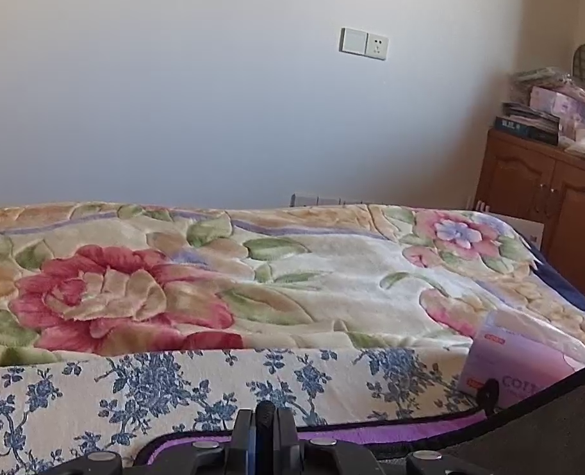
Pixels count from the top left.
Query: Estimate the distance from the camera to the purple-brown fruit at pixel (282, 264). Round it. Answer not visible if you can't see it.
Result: not visible
Query: Which is closer to where the photo was taken from, the floral blanket at pixel (148, 283) or the point at (358, 38)? Answer not visible if you can't see it.
Result: the floral blanket at pixel (148, 283)
Query: Guess how far the point at (425, 22) is from the lens. Round it.
Result: 153 centimeters
Query: Checking: how far is the point at (558, 456) from my camera right now? Round it.
Result: 19 centimeters
Query: Give the pixel coordinates of the blue-flowered cloth. Answer not visible if you can't see it.
Result: (72, 399)
